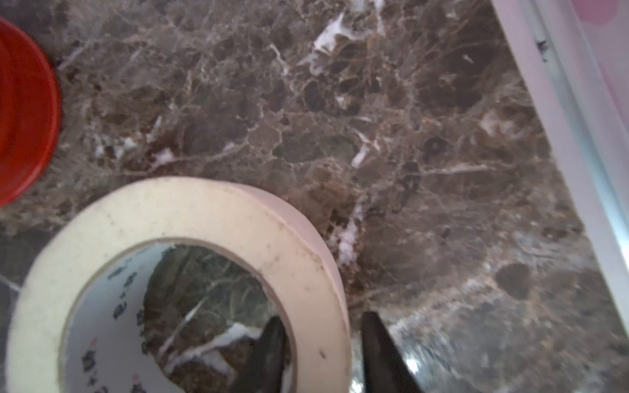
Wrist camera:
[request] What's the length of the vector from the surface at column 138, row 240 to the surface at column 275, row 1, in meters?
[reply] 0.114 meters.
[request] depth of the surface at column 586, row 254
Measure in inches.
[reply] 4.4 inches.
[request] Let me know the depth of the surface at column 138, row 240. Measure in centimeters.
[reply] 8.1 centimeters.
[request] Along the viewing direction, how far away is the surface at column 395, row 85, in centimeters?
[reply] 11.5 centimeters.
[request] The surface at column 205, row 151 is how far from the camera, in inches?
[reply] 4.7 inches.
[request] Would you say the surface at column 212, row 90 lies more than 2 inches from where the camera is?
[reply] Yes.
